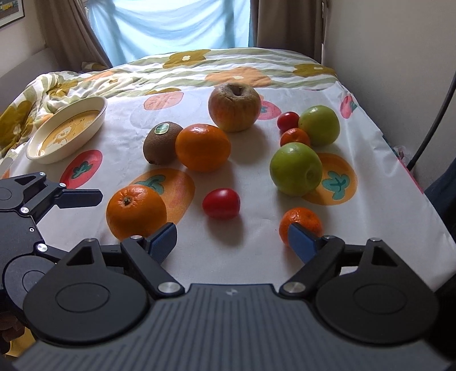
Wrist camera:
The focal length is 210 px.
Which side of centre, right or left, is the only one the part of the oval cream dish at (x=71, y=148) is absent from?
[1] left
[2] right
2
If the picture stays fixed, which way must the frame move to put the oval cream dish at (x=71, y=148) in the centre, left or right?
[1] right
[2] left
2
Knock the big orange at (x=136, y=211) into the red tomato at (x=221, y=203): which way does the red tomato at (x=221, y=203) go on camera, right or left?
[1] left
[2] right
2
